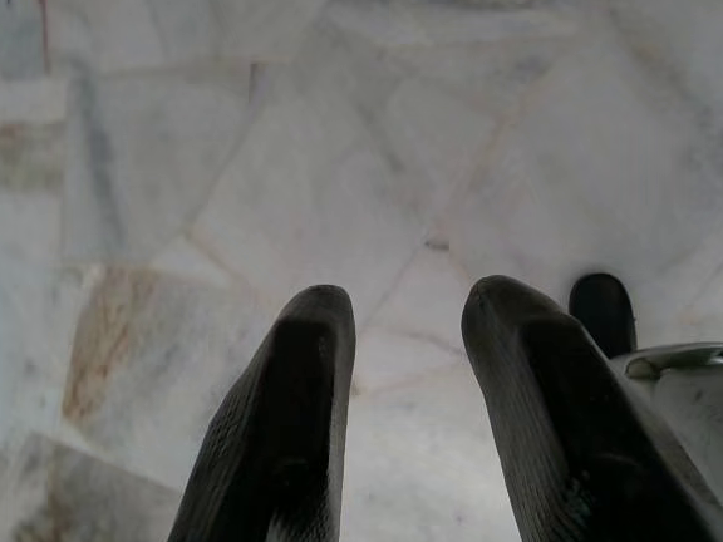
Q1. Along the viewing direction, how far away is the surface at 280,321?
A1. around 0.105 metres

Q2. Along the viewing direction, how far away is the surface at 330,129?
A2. around 0.726 metres

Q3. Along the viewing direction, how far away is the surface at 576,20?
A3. around 0.632 metres

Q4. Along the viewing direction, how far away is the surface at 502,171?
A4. around 0.657 metres

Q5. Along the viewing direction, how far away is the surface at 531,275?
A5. around 0.648 metres

